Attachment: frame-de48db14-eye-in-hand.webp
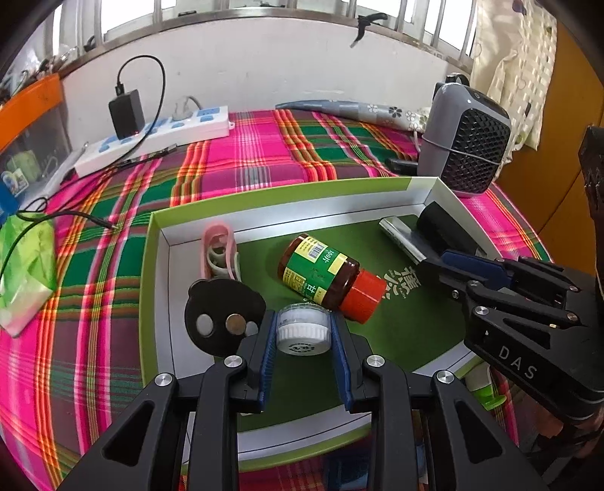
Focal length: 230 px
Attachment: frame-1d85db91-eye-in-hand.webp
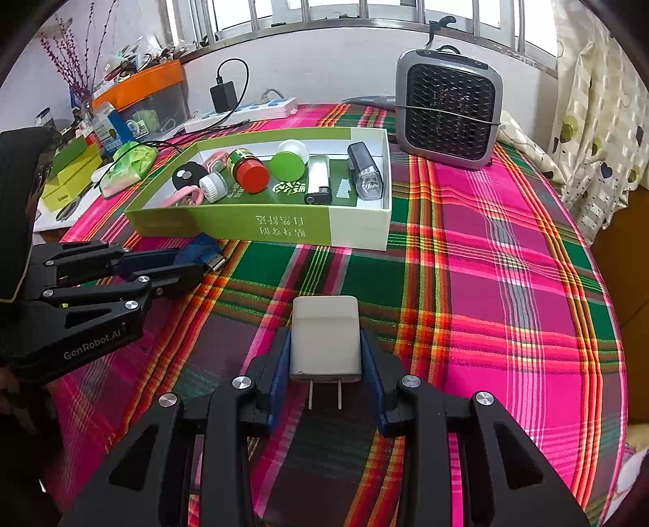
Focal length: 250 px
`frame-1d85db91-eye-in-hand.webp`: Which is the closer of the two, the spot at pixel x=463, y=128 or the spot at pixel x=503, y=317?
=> spot at pixel x=503, y=317
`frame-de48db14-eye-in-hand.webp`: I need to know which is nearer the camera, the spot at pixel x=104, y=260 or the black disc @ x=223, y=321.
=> black disc @ x=223, y=321
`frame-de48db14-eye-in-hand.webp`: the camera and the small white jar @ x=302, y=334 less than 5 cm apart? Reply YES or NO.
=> NO
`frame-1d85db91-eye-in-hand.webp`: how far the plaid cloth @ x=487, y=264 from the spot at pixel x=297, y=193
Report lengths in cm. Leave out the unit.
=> 16.8
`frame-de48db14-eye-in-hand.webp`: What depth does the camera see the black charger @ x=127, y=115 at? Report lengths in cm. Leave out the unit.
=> 20.7
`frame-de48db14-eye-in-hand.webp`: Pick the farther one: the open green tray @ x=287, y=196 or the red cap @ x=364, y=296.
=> open green tray
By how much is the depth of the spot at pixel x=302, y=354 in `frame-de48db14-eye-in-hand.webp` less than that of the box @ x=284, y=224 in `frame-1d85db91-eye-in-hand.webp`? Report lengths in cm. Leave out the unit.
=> 4.9
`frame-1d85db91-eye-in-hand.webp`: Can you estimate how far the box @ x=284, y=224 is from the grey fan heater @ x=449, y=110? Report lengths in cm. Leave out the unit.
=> 20.4
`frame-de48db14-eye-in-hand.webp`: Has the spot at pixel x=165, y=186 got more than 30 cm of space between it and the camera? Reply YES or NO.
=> NO
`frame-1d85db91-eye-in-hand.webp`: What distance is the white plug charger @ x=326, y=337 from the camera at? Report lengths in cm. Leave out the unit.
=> 11.0
